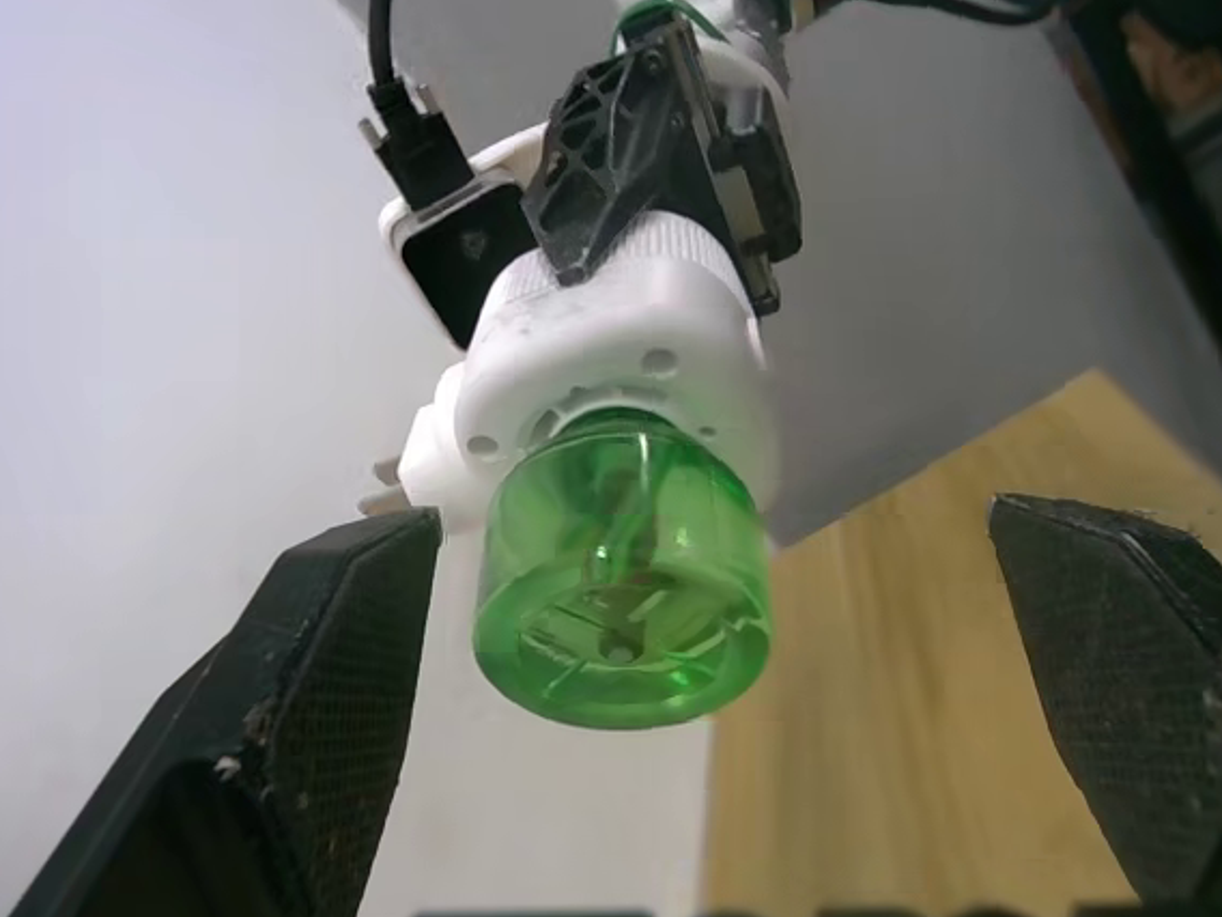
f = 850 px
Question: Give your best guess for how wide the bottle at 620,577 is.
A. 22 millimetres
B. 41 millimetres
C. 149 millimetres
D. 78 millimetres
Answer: B

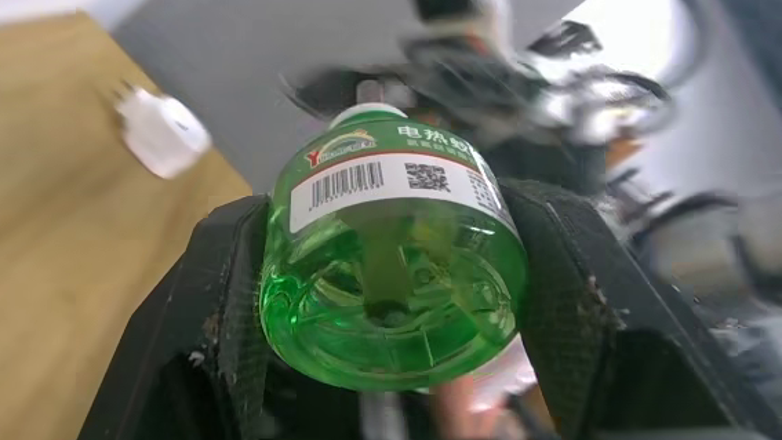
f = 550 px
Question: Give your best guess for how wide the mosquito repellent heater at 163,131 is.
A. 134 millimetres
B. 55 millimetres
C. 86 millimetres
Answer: C

